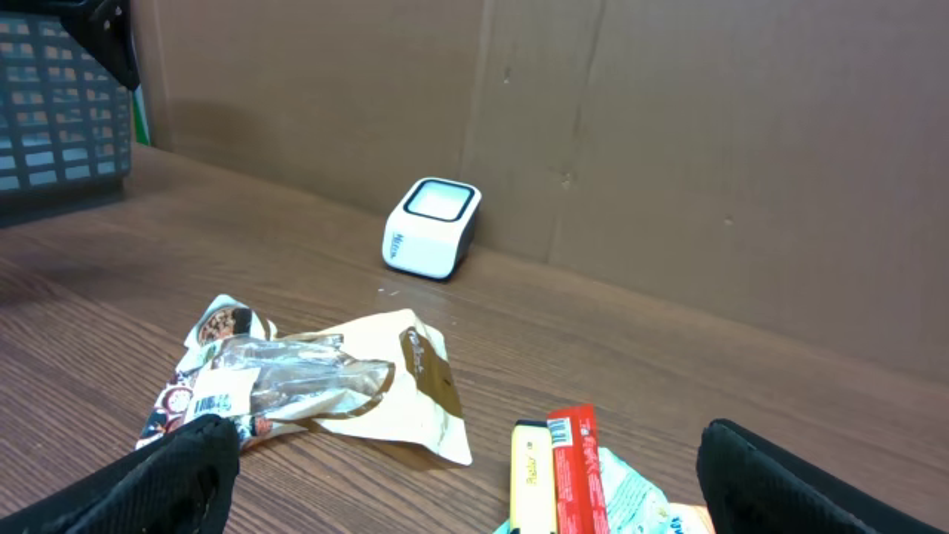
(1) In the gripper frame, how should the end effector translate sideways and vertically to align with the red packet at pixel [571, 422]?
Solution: 68 mm right, then 162 mm down
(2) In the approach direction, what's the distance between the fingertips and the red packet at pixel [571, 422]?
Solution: approx. 182 mm
